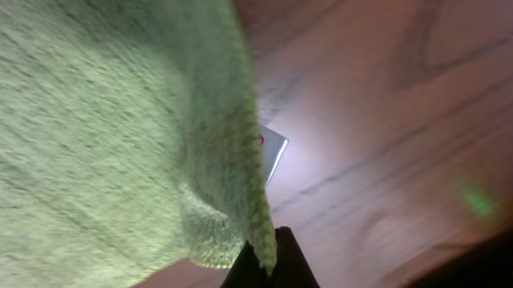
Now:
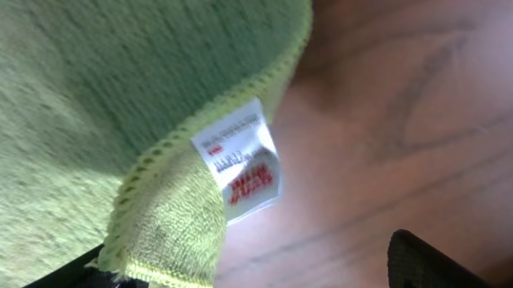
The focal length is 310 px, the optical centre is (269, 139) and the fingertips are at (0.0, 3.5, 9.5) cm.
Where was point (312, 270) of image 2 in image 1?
[359, 197]
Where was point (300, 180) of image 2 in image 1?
[327, 116]
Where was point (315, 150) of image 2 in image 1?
[337, 86]
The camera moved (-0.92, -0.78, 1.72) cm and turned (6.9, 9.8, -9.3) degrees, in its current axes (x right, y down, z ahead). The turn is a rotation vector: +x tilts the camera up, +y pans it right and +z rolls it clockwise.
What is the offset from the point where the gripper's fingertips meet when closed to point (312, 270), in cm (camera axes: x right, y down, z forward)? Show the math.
Same point in image 1: (359, 197)
Lens distortion: small
With the camera's turn undone = (359, 197) rotated by (-6.9, -9.8, 9.3) degrees = (292, 244)
Parallax in y = 244 - 270 = -26 px
Pixels from centre = 244 - 139 = 105 px
Depth = (focal length · move down - pixels from centre · move ahead) / parallax = (310 · (-0.78) - 105 · 1.72) / (-26) = (-241.8 - 180.6) / (-26) = -422.4 / (-26) = 16.2 cm
Right of the camera = (x - centre x) · depth / focal length = (312 - 269) · 16.2 / 310 = 2.2 cm
Down from the camera = (y - centre y) · depth / focal length = (270 - 139) · 16.2 / 310 = 6.8 cm
From the fingertips = (right, down, depth) - fingertips = (2.2, 6.8, 16.2) - (0.0, 3.5, 9.5) = (2.2, 3.3, 6.7) cm
If I closed now, would that point be between the fingertips? no
